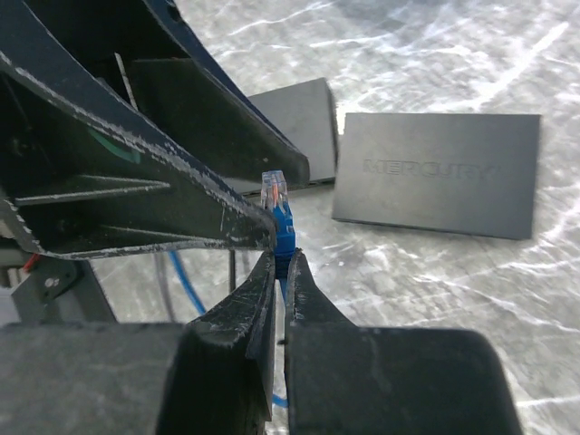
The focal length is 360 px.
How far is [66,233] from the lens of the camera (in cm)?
12.4

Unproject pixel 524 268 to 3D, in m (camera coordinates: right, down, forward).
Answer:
(0.187, 0.043, 0.290)

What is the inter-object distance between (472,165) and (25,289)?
0.538 metres

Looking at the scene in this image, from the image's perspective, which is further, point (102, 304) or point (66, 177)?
point (102, 304)

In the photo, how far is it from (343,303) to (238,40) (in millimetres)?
312

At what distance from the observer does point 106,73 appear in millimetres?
136

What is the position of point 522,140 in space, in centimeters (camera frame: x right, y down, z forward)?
(17.8, -5.9, 27.9)

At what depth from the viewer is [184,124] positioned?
14.7 centimetres

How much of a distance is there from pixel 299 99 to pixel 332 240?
140mm

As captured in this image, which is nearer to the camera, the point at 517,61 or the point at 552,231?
the point at 552,231

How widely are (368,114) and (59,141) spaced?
262 mm

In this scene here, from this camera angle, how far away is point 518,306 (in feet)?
0.945

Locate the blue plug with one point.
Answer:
(282, 229)

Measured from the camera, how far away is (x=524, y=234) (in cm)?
27.2

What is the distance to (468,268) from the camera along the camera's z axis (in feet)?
0.995

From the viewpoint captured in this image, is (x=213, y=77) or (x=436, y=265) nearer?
(x=213, y=77)

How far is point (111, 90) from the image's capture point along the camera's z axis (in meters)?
0.101

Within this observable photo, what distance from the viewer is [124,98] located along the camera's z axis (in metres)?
0.145
